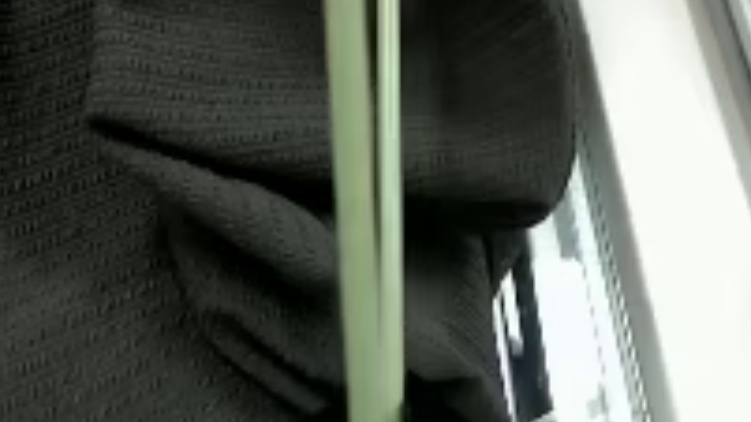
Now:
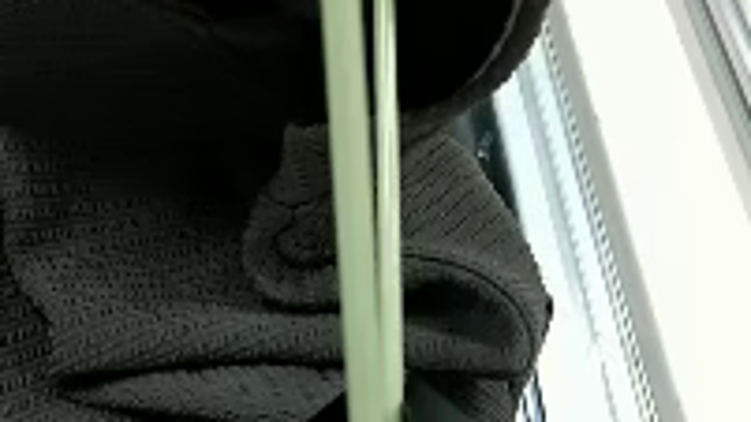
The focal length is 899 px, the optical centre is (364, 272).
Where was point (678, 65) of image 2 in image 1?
out of view
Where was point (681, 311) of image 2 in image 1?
[660, 221]
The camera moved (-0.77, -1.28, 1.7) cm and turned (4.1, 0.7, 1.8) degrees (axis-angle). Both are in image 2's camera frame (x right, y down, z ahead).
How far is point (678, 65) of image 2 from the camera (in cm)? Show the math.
Same point in image 1: out of view, so can't triangulate
Depth ≈ 40.9 cm
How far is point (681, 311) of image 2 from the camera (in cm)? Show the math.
Same point in image 1: (660, 221)
Lens distortion: small
With the camera's turn undone = (660, 221) rotated by (-4.1, -0.7, -1.8) degrees = (647, 276)
Parallax in y = 276 − 311 = -35 px
Pixels from centre = 276 − 272 = 4 px
Depth = (focal length × move down − pixels from centre × move ahead) ÷ parallax = (899 × (-1.28) − 4 × 1.7) ÷ (-35) = (-1150.72 − 6.8) ÷ (-35) = -1157.52 ÷ (-35) = 33.1 cm
